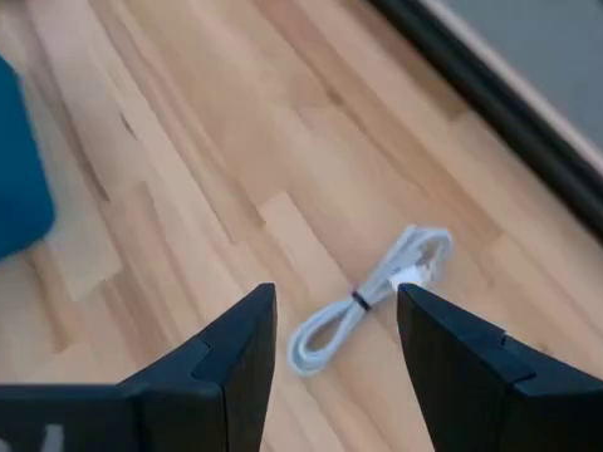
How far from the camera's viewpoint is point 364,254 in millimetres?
259

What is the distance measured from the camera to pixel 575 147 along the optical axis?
0.825 ft

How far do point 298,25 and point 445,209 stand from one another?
0.600 ft

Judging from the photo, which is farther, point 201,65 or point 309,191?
point 201,65

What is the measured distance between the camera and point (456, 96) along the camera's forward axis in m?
0.28

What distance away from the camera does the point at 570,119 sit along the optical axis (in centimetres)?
25.8

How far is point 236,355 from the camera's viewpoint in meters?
0.07

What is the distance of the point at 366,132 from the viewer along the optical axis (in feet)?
0.93

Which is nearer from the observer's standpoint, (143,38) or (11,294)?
(11,294)

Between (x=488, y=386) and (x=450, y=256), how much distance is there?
0.640 feet

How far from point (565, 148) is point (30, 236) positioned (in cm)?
35.9

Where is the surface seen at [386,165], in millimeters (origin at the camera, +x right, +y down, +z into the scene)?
(57, -41, 274)

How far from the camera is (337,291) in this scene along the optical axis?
0.26m

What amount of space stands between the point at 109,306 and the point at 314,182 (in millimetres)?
162

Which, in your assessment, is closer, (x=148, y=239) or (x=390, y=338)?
(x=390, y=338)

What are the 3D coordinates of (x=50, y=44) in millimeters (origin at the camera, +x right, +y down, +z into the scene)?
(-218, -158, 355)

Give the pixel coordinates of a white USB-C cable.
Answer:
(368, 301)

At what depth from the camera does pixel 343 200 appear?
27.1 centimetres
